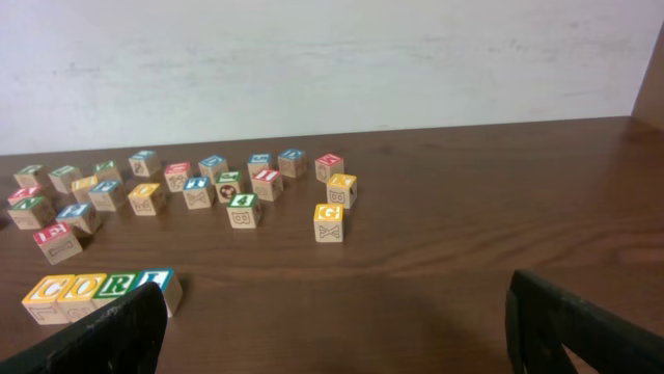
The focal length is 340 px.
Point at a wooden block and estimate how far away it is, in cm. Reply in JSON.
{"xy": [56, 240], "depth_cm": 35.3}
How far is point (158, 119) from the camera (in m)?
0.603
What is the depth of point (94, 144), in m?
0.626
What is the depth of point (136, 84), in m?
0.569
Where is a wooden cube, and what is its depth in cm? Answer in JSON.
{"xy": [245, 212], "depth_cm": 38.6}
